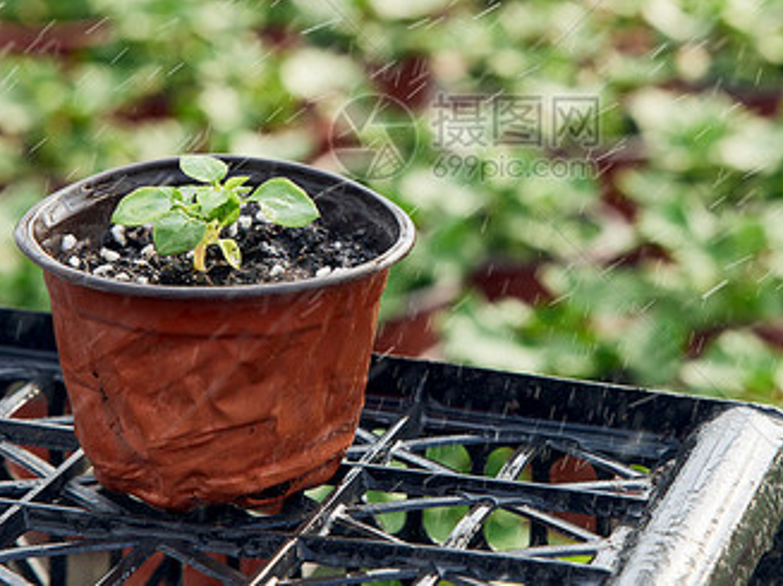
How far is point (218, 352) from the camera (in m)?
0.993
